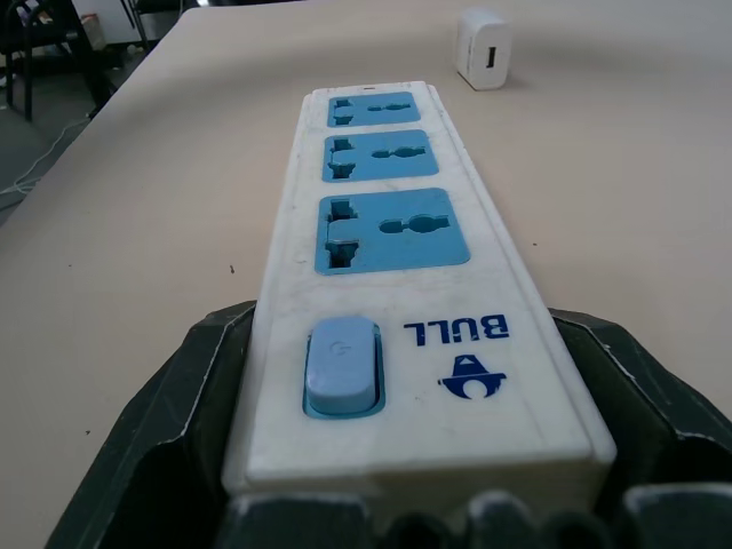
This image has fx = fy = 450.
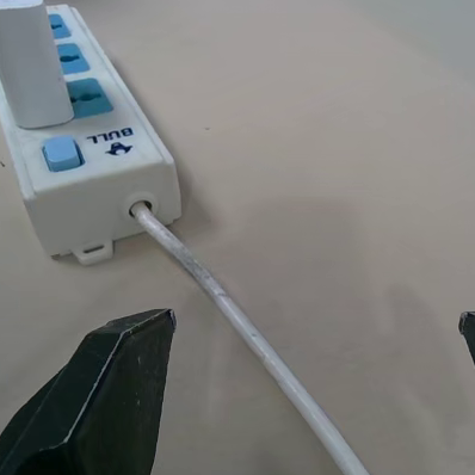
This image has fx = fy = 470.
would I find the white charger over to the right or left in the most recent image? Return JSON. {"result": "left"}
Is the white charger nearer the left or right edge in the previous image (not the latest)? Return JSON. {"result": "right"}
